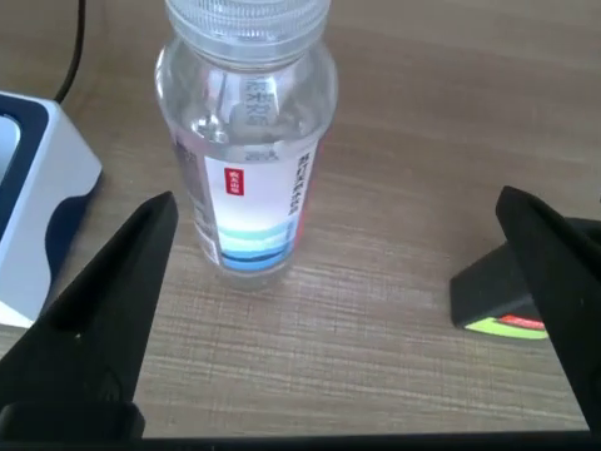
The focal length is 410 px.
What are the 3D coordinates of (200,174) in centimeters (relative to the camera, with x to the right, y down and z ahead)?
(-3.2, -1.6, 13.0)

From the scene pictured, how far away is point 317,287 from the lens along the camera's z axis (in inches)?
10.26

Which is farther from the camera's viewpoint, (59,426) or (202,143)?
(202,143)

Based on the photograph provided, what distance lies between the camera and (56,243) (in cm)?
23.1

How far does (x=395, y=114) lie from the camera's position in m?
0.329

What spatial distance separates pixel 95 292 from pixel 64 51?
316 millimetres

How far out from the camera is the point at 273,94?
0.352 ft

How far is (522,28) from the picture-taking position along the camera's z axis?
39.5 centimetres

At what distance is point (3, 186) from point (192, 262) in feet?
0.347

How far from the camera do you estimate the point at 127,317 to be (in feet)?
0.281

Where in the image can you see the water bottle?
[244,138]

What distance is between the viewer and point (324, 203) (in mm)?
287

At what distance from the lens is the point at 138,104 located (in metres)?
0.303

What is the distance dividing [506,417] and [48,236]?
0.925ft

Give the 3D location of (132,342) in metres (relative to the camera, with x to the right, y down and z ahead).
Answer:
(-0.036, 0.025, 0.088)

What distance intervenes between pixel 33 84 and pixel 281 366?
27.2 centimetres

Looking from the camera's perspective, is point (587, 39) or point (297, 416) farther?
point (587, 39)

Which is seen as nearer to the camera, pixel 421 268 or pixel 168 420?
pixel 168 420
